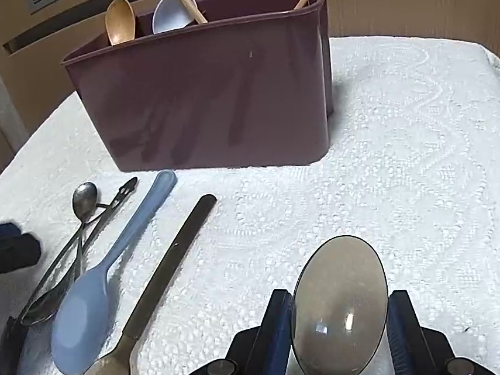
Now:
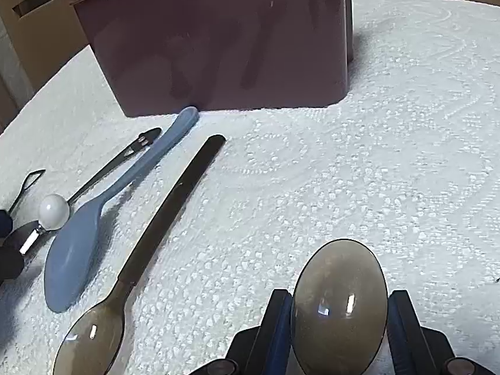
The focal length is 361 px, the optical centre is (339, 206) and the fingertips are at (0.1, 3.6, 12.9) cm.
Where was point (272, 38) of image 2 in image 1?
[255, 101]
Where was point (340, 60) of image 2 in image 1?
[320, 120]
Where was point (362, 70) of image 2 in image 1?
[342, 123]
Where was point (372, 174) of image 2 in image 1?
[352, 233]
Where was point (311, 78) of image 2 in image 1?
[293, 136]
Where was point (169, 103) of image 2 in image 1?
[160, 159]
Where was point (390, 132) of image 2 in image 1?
[368, 190]
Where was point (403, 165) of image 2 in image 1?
[380, 224]
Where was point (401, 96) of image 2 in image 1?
[379, 151]
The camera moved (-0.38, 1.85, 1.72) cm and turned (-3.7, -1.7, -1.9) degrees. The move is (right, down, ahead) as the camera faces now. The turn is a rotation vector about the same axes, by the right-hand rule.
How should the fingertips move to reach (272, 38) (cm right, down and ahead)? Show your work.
In image 1: (255, 101)
Lens distortion: too large to triangulate
Depth by eye ≈ 18.5 cm
Right of the camera ≈ -3.8 cm
Down from the camera ≈ -9.5 cm
Offset = (right, down, depth) - fingertips = (-3.8, -9.5, 18.5) - (0.1, 3.6, 12.9) = (-3.9, -13.1, 5.6) cm
Between the fingers? no
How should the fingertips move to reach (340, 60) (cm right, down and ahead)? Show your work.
In image 1: (320, 120)
Lens distortion: too large to triangulate
Depth by eye ≈ 20.2 cm
Right of the camera ≈ 0.0 cm
Down from the camera ≈ -8.7 cm
Offset = (right, down, depth) - fingertips = (0.0, -8.7, 20.2) - (0.1, 3.6, 12.9) = (-0.1, -12.3, 7.3) cm
Between the fingers? no
